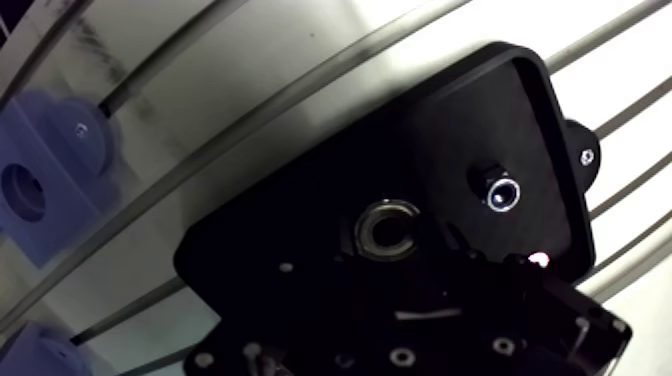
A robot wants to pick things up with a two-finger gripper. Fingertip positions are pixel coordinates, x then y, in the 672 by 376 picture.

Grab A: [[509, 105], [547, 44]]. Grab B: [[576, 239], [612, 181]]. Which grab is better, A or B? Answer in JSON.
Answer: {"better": "A", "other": "finger_hits_object"}

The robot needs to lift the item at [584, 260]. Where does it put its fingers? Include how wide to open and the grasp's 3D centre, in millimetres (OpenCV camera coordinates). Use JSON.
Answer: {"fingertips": [[528, 163], [572, 95]], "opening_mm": 42, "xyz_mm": [111, -30, 159]}

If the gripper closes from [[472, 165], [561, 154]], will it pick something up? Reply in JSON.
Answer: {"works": false, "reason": "slips"}

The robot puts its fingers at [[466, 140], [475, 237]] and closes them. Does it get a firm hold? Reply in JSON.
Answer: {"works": false, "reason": "slips"}

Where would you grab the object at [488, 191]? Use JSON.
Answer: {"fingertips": [[466, 215], [523, 157]]}

